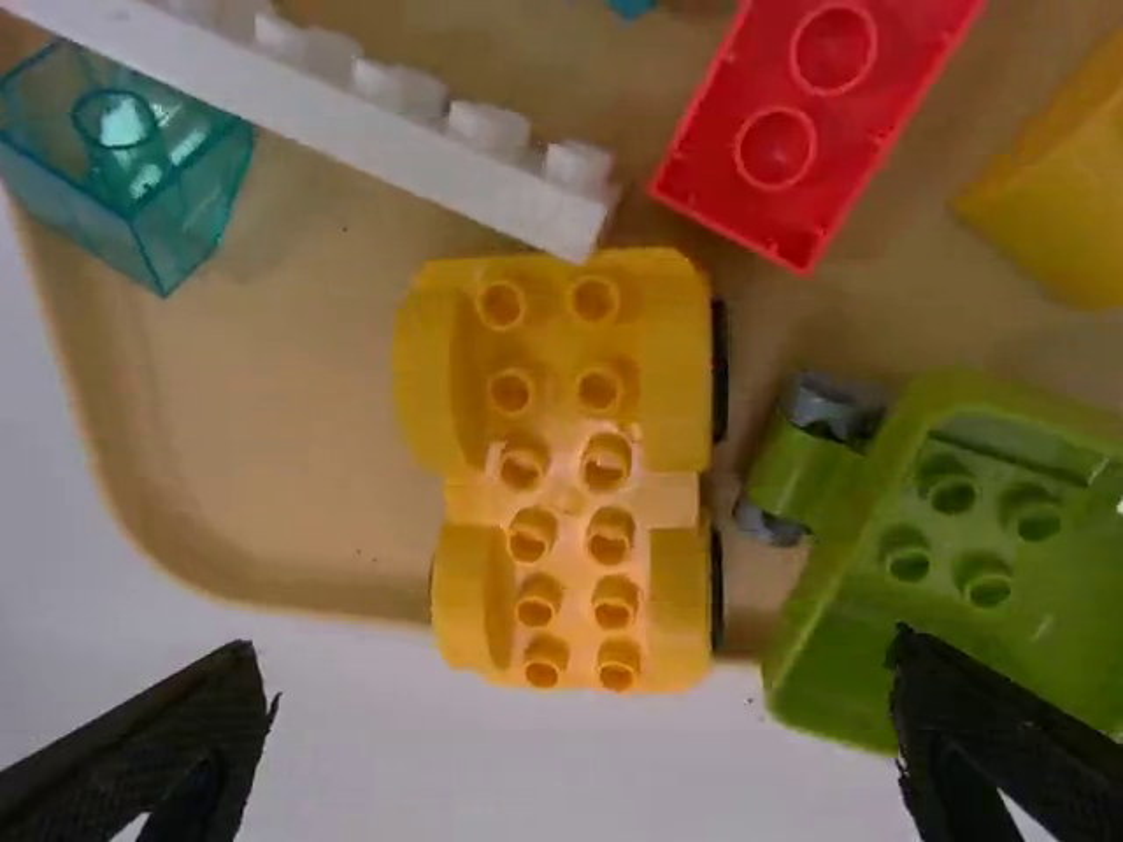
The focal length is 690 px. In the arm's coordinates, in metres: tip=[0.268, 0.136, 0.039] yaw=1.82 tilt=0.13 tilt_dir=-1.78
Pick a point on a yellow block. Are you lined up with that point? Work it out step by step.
Yellow block: at (555, 381)
Going straight down, the gripper lands at: (604, 522)
Gap right in the picture ≈ -0.009 m
Gap up in the picture ≈ 0.028 m
Picture right, in the arm's axes = (cos(yaw), sin(yaw)) = (cos(1.82), sin(1.82)) = (-0.247, 0.969)
Picture up, in the arm's axes = (-sin(yaw), cos(yaw)) = (-0.969, -0.247)
Move = gap right × picture right + gap up × picture up = -0.009 × (-0.247, 0.969) + 0.028 × (-0.969, -0.247) = (-0.025, -0.016) m
New position = tip + move = (0.268, 0.136) + (-0.025, -0.016) = (0.243, 0.120) m
Length of the move = √((-0.025)² + (-0.016)²) = 0.030 m
Lined up (within 0.02 m)? 0.030 ≥ 0.02, so no
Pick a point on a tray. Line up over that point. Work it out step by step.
Tray: at (251, 460)
Going straight down, the gripper lands at: (604, 522)
Gap right in the picture ≈ -0.090 m
Gap up in the picture ≈ -0.004 m
Picture right, in the arm's axes = (cos(yaw), sin(yaw)) = (cos(1.82), sin(1.82)) = (-0.247, 0.969)
Picture up, in the arm's axes = (-sin(yaw), cos(yaw)) = (-0.969, -0.247)
Move = gap right × picture right + gap up × picture up = -0.090 × (-0.247, 0.969) + (-0.004) × (-0.969, -0.247) = (0.026, -0.086) m
New position = tip + move = (0.268, 0.136) + (0.026, -0.086) = (0.294, 0.050) m
Length of the move = √(0.026² + (-0.086)²) = 0.090 m
Lined up to begin with (within 0.02 m)? 0.090 ≥ 0.02, so no
